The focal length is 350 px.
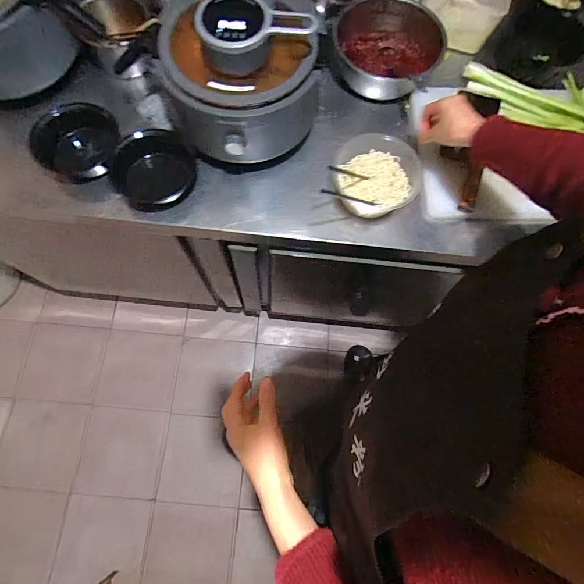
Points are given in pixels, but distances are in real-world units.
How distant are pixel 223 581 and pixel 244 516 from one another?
0.655 feet

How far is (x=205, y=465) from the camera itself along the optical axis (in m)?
1.315

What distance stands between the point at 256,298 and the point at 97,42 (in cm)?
83.1

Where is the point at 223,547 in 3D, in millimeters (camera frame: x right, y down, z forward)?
(-249, 916, 1237)

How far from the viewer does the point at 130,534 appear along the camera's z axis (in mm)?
1213

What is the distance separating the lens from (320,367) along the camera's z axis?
1469 millimetres

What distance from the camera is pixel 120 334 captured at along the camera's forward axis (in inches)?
56.51

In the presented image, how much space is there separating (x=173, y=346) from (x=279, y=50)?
3.810 feet

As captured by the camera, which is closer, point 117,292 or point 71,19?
point 71,19

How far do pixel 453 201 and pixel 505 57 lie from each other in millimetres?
451

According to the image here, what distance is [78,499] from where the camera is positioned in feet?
4.105

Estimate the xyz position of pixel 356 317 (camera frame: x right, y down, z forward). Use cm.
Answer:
(25.2, 10.1, 137.4)

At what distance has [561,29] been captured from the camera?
2.735ft

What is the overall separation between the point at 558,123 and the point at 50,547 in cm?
196.7

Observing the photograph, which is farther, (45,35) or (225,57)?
(45,35)

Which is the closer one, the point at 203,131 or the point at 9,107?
the point at 203,131

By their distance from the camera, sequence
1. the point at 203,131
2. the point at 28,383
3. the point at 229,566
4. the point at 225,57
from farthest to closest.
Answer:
1. the point at 28,383
2. the point at 229,566
3. the point at 203,131
4. the point at 225,57

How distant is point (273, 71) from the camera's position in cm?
59.6

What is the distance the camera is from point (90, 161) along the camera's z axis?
2.303 ft

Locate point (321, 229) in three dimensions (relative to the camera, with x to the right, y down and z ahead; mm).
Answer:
(60, -130, 717)

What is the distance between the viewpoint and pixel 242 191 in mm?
725

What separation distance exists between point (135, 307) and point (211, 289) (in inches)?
18.49

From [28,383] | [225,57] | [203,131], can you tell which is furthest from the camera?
[28,383]
